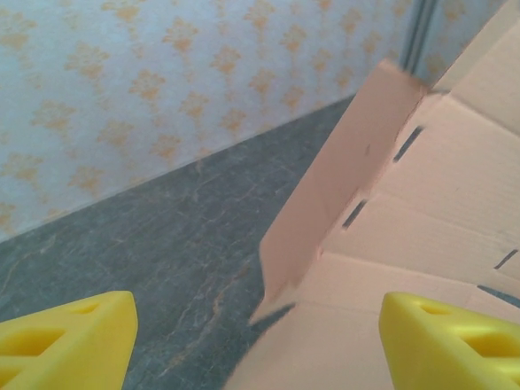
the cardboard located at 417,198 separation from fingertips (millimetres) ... 131
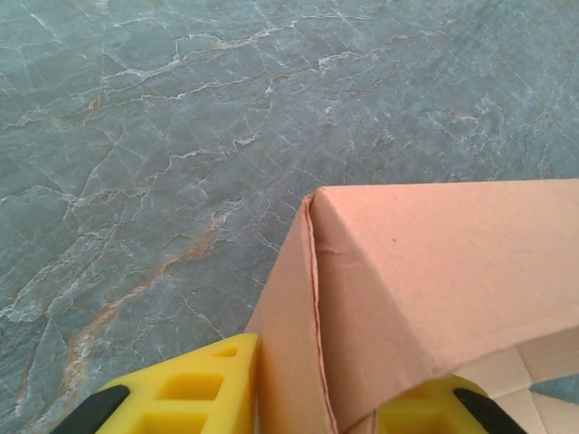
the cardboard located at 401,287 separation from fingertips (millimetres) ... 45
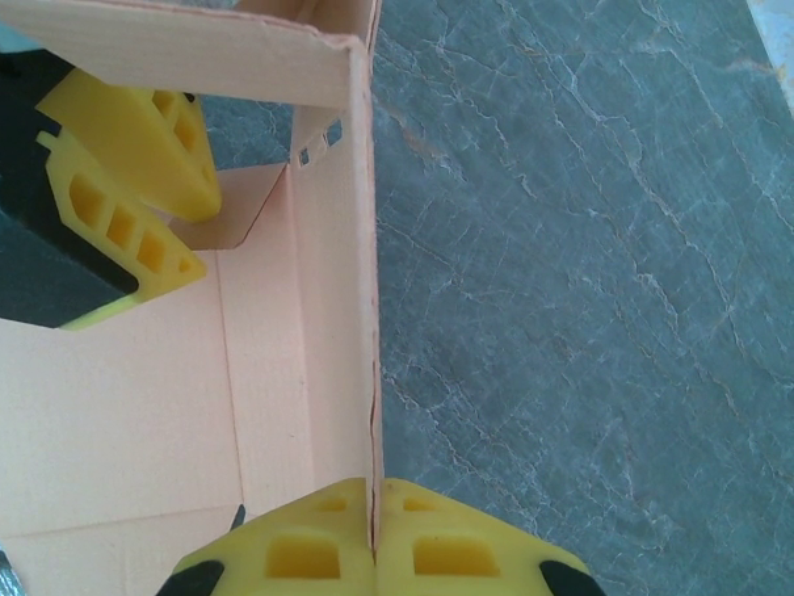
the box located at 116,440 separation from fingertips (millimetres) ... 165
